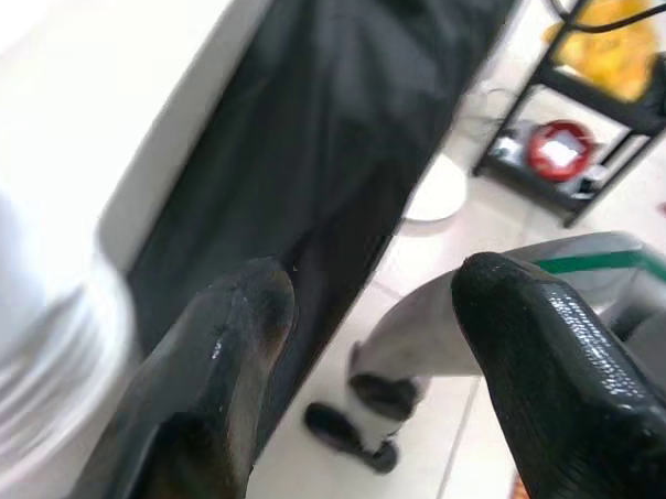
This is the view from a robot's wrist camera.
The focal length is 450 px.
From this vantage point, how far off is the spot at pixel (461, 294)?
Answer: 0.093m from the camera.
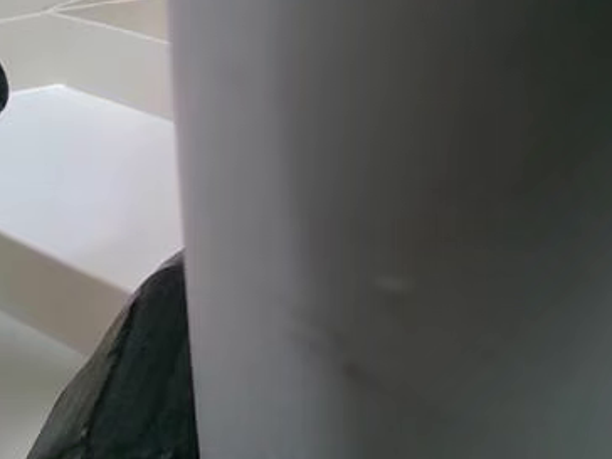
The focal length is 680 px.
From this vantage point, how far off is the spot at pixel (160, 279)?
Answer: 0.075m from the camera.
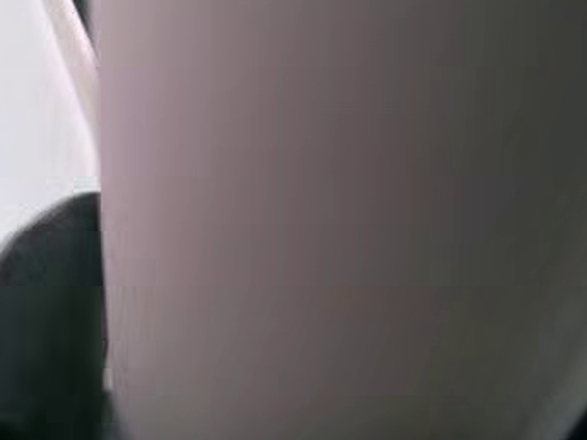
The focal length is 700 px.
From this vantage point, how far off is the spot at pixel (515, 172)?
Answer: 0.050m from the camera.
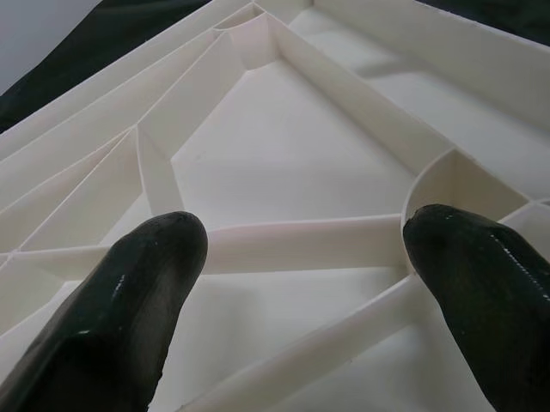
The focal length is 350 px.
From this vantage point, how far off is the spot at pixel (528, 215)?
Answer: 0.097m from the camera.
